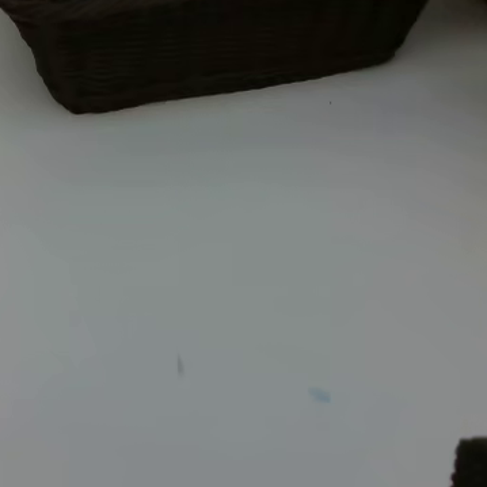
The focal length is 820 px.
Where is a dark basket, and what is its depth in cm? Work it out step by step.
Position in the image: (224, 34)
Opposite edges: (16, 26), (411, 26)
Apparent size = 411 − 16 = 395 px
Actual size ≈ 25.4 cm
Distance from the camera = focal length × actual size / apparent size = 820 × 25.4 / 395 = 52.7 cm
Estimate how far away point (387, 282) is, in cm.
46.7
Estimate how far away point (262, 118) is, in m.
0.55
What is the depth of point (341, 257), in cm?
47.8
